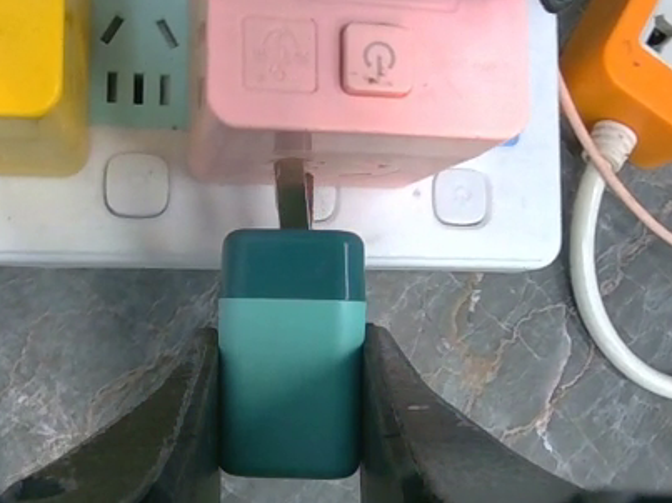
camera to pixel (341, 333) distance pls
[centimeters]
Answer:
12.8 cm
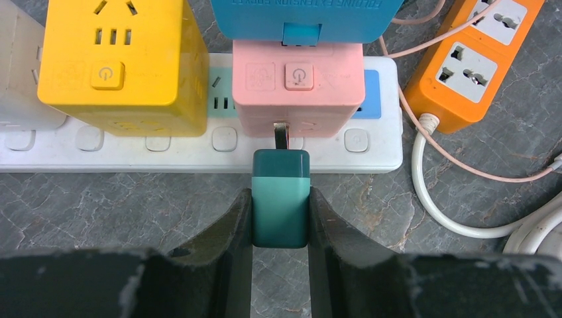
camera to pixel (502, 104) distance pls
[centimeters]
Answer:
22.4 cm
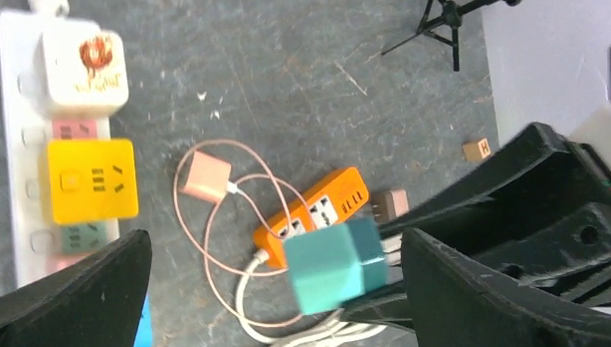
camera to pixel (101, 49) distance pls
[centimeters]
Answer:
31.3 cm
